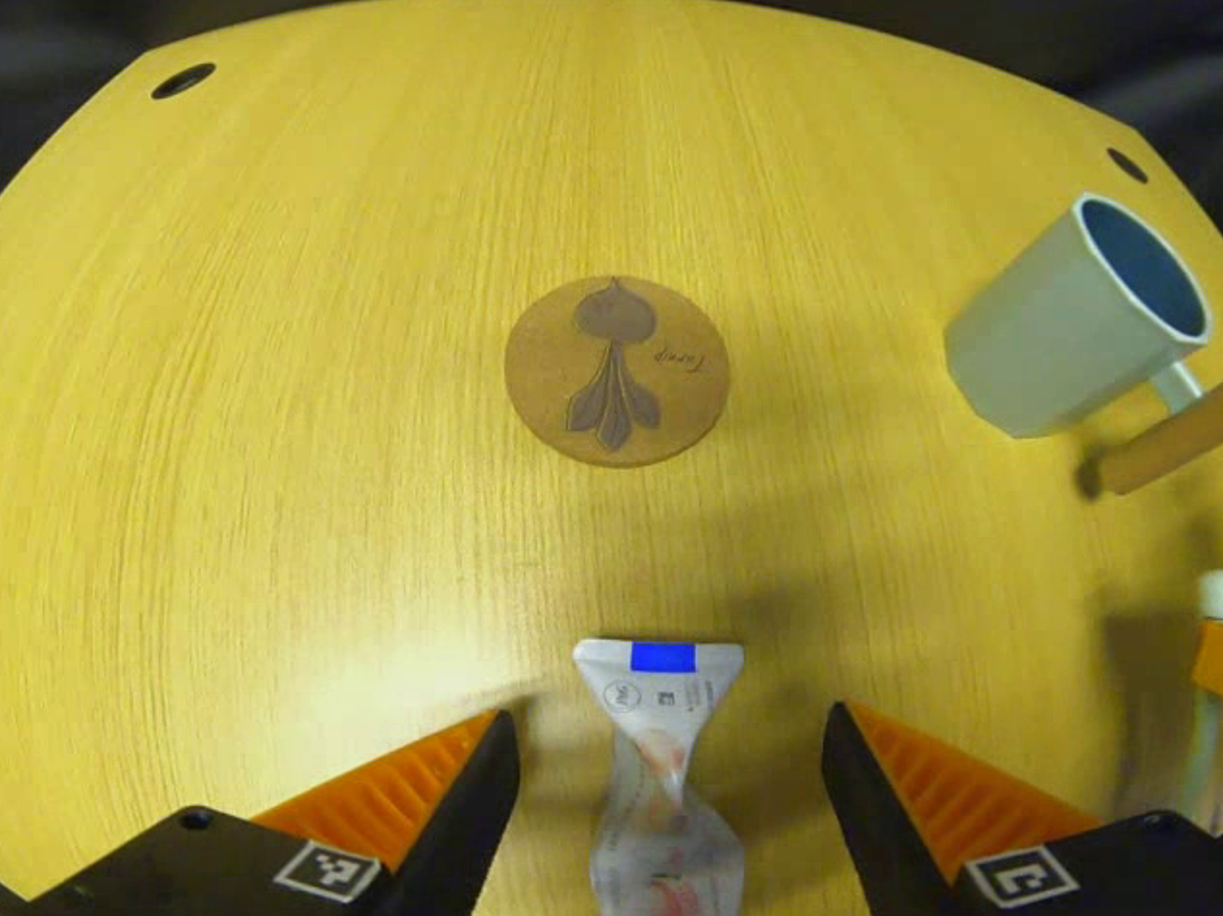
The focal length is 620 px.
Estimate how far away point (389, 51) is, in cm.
27.9
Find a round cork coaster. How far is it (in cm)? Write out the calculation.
Pixel: (617, 370)
Edges: (505, 371), (729, 371)
Size in the image = 729 - 505 = 224 px
Physical size ≈ 8.4 cm
Distance = focal length · physical size / size in the image = 620 · 8.4 / 224 = 23.2 cm
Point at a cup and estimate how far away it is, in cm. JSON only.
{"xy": [1080, 327], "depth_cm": 18.2}
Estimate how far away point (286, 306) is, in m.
0.204
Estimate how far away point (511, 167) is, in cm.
25.3
